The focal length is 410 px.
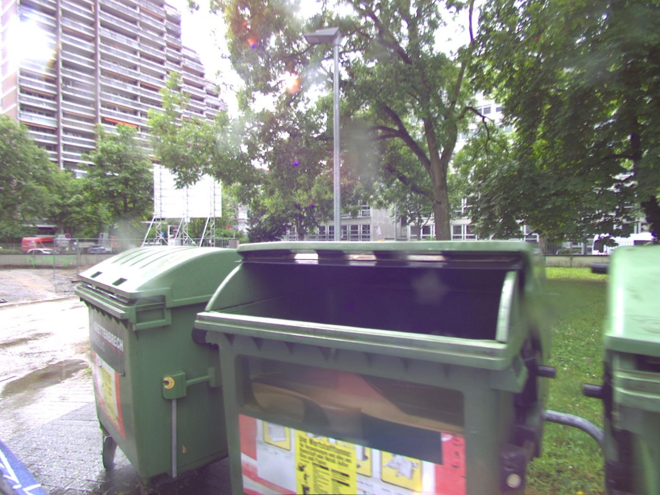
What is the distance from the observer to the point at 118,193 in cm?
3235

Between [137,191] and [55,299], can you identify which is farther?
[137,191]

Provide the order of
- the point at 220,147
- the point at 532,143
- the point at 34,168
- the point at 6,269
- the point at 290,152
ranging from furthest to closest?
the point at 34,168
the point at 6,269
the point at 532,143
the point at 290,152
the point at 220,147

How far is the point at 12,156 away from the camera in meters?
39.0

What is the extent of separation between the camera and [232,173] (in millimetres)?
11076

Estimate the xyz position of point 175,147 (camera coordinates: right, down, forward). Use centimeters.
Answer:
(-351, -220, 930)

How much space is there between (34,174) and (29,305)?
117 ft

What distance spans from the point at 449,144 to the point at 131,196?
30612 mm

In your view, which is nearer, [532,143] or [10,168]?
[532,143]

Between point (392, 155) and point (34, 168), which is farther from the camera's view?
point (34, 168)

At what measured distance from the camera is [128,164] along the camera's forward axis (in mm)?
34143

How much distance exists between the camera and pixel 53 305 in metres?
10.4

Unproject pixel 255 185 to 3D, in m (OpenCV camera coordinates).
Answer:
(-2.63, -2.14, 14.46)

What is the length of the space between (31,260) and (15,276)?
1086cm

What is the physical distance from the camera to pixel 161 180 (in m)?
28.3

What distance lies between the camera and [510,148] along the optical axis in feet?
56.1

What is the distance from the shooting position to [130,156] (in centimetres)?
3321

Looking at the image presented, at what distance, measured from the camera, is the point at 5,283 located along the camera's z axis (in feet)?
56.9

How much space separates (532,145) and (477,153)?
3376 millimetres

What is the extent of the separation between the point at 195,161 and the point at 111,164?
1069 inches

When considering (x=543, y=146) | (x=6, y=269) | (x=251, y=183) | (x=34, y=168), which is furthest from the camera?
(x=34, y=168)

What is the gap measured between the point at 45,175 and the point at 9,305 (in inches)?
1354

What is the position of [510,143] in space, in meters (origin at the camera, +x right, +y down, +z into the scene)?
(8.01, -4.49, 18.41)
